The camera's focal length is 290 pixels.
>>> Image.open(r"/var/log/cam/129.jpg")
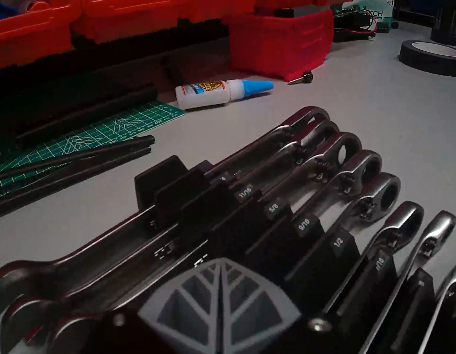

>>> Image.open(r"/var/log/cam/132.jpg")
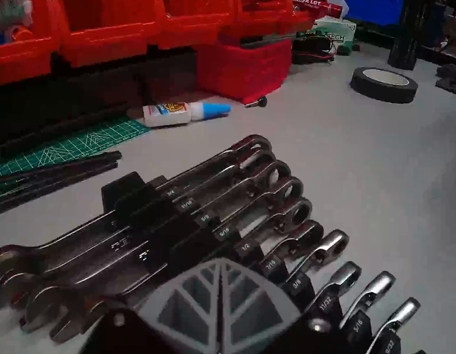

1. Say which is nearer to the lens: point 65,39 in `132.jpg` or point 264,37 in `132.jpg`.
point 65,39 in `132.jpg`
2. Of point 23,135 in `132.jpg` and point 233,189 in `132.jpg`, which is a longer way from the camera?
point 23,135 in `132.jpg`
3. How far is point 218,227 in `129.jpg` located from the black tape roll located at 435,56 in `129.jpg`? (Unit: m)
0.433 meters
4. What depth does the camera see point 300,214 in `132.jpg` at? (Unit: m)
0.213 meters
